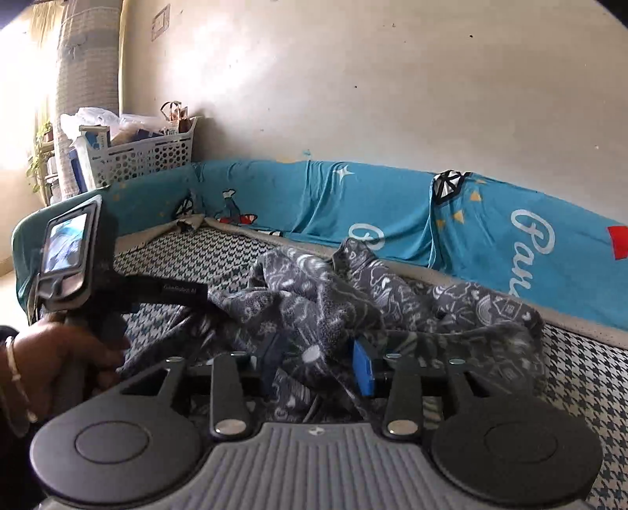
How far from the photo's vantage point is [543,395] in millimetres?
226

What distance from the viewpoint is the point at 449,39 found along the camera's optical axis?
384 mm

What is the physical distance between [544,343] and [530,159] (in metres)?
0.324

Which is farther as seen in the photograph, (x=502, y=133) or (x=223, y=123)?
(x=223, y=123)

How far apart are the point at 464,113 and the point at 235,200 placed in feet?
1.875

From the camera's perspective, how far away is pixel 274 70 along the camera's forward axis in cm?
63.5

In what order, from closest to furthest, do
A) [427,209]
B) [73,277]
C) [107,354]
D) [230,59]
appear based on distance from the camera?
[73,277]
[107,354]
[427,209]
[230,59]

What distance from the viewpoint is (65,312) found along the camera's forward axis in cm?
16.0

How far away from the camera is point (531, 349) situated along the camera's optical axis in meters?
0.253

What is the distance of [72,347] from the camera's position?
0.152m

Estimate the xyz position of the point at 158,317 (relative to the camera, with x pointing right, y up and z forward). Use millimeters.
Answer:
(-236, -69, 394)

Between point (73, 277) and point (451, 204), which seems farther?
point (451, 204)

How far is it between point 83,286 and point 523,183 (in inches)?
24.30

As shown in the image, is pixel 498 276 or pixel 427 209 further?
pixel 427 209

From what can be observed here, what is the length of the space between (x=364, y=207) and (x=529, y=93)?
0.400 m

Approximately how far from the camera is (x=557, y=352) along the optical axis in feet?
0.897

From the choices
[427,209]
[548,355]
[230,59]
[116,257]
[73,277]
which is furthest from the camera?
[230,59]

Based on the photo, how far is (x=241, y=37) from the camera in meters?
0.641

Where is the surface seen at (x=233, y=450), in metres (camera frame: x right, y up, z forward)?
(-0.016, -0.035, 0.049)

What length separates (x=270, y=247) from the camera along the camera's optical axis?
610 mm

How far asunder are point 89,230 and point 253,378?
0.177m

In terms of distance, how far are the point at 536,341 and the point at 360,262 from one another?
0.273 metres

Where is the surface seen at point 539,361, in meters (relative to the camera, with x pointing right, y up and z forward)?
(0.259, -0.103, 0.255)
